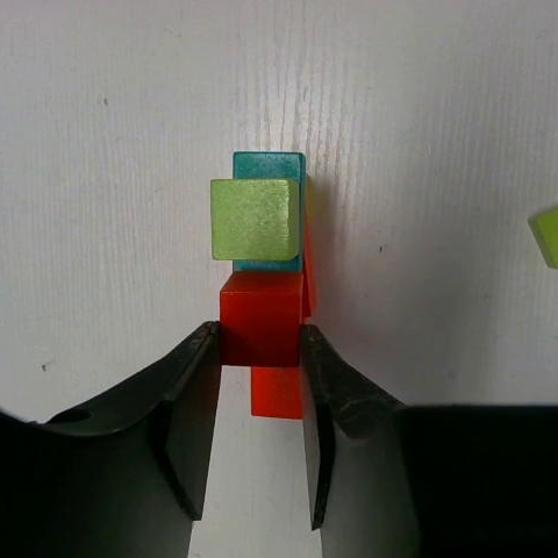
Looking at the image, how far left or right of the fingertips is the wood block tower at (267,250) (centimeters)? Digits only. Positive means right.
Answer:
0.3
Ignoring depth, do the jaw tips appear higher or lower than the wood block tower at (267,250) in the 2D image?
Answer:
lower
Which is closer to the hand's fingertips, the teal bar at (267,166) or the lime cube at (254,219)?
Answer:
lime cube
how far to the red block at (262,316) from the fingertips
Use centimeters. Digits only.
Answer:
0.9
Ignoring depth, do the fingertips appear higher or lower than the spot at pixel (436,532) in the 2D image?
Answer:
higher
